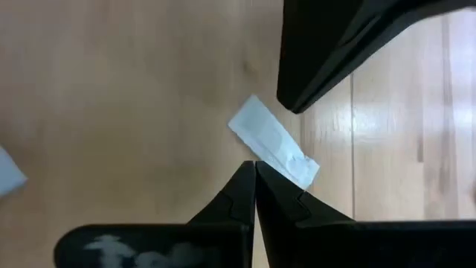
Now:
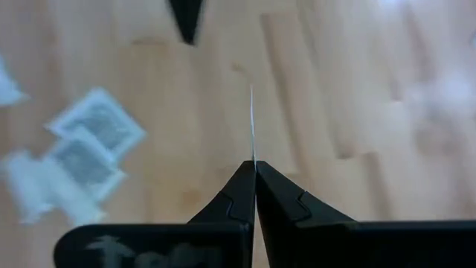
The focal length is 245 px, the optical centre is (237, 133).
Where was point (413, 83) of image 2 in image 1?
[435, 141]
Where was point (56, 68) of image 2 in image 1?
out of view
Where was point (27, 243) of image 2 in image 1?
out of view
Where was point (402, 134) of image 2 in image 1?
[416, 206]
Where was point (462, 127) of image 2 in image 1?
[461, 200]
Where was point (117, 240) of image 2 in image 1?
on the gripper
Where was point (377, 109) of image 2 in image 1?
[400, 171]
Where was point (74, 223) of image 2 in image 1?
out of view
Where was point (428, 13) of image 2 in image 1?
[459, 59]
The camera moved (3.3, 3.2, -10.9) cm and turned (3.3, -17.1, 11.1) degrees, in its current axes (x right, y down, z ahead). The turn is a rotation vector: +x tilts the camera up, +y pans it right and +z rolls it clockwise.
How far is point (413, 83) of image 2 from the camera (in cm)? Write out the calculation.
In image 1: (435, 141)
Lens distortion: small
Corrected for the turn = (435, 141) rotated by (-3.3, 17.1, -11.1) degrees = (598, 99)
Shift in x = 598 - 413 = 185 px
Pixels from centre = 598 - 237 = 361 px
Depth = (focal length × move right - pixels from centre × move ahead) / shift = (245 × 3.3 - 361 × (-10.9)) / 185 = (808.5 - (-3934.9)) / 185 = 4743.4 / 185 = 25.6 cm
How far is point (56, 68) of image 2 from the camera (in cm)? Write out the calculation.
In image 1: out of view, so can't triangulate
Estimated depth ≈ 19.8 cm
